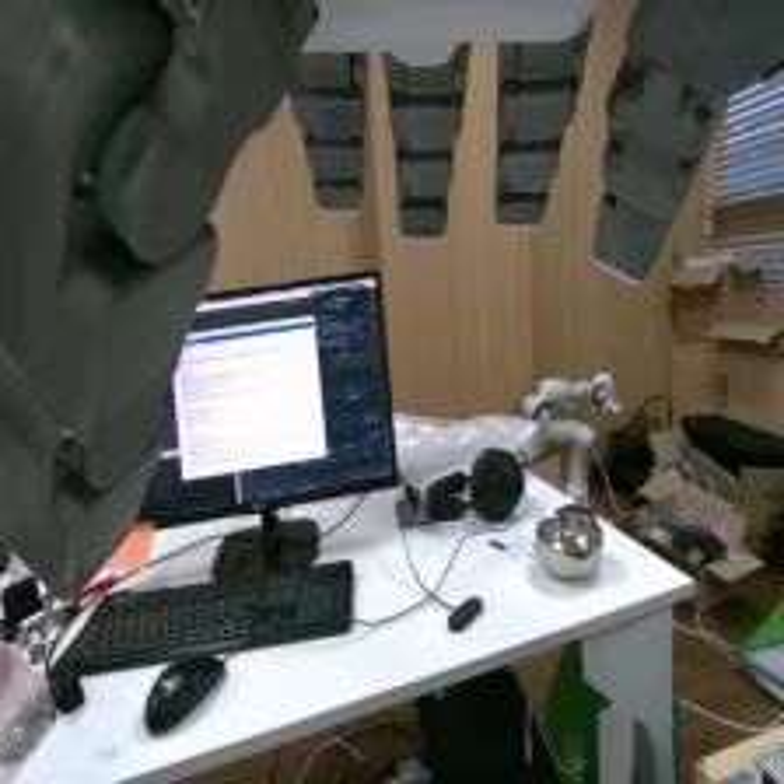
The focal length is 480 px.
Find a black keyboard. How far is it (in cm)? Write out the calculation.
Pixel: (127, 631)
Edges: (77, 638), (350, 594)
Size in pixels = √((350 − 77)² + (638 − 594)²) = 277 px
Actual size ≈ 44.1 cm
Distance = focal length × actual size / size in pixels = 480 × 44.1 / 277 = 76.4 cm
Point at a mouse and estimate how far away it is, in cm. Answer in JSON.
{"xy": [180, 687], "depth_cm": 62.1}
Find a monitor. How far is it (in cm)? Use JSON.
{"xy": [281, 397], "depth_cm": 93.4}
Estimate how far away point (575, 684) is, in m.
1.20
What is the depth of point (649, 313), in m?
3.15
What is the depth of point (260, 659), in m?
0.70
